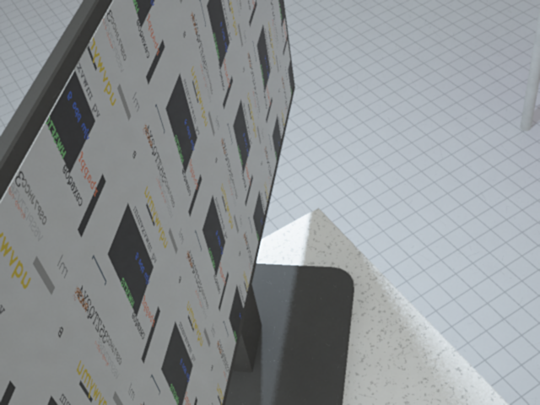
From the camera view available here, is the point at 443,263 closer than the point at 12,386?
No

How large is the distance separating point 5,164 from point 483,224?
1563 millimetres

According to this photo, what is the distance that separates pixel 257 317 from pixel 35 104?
1.566ft

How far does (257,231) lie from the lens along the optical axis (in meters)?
0.664

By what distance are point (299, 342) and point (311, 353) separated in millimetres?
18

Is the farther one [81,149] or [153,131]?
[153,131]

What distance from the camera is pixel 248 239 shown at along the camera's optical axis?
2.062ft

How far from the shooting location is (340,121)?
79.38 inches

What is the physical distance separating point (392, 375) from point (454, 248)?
3.323 ft

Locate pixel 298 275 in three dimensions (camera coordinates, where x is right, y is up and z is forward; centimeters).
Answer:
(3.1, -8.0, 78.2)

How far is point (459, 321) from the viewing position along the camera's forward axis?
5.006 feet

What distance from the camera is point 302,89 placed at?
213.7 cm

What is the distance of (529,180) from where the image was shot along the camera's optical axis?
1.773 meters

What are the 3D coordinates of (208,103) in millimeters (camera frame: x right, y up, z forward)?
(-43, 69, 499)

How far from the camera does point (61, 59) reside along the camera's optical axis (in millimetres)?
296

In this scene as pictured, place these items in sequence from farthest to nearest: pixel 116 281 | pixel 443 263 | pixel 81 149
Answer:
pixel 443 263 > pixel 116 281 > pixel 81 149

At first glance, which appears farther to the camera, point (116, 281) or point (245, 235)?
point (245, 235)

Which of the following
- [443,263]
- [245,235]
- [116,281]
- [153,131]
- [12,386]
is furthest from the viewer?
[443,263]

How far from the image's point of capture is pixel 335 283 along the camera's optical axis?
2.519 feet

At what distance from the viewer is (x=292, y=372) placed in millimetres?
702

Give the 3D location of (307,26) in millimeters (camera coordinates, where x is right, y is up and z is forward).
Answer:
(124, 579, 2358)

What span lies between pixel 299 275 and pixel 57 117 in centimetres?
51.6

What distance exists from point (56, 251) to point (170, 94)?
15.5 centimetres
